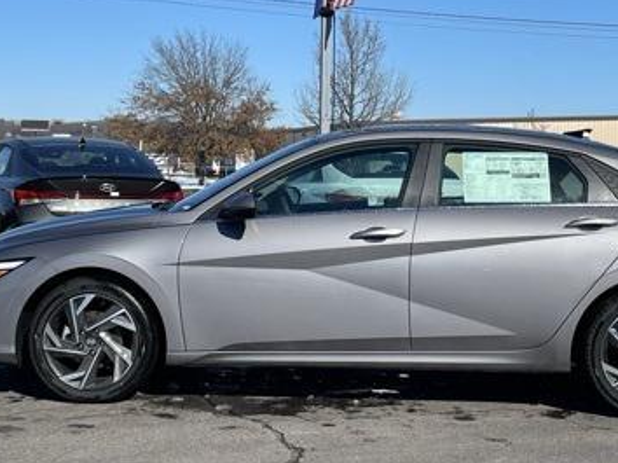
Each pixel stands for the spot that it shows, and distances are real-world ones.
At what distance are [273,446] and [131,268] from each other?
125 cm

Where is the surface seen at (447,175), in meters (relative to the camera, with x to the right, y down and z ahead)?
(0.76, -0.31, 5.72)

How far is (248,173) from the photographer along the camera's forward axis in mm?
5854

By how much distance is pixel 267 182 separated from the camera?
19.0ft

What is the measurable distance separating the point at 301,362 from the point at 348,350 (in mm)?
262

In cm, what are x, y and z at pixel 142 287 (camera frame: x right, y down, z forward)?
(-89, 29, 566)

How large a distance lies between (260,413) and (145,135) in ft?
134

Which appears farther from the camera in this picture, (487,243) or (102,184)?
(102,184)

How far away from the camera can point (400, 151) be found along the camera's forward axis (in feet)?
19.0

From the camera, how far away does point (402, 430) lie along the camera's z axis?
5.44 meters

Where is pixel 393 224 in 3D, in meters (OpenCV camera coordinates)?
(0.45, -0.04, 5.59)

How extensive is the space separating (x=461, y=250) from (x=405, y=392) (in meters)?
1.14

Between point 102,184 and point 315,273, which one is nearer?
point 315,273

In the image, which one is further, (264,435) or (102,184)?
(102,184)

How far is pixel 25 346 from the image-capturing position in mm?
5818

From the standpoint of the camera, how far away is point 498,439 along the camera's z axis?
5282 mm

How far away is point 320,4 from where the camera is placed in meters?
15.1

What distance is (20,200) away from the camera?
9.60 metres

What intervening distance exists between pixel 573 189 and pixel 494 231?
53cm

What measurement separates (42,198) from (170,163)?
37618 mm

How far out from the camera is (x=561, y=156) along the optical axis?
19.0ft
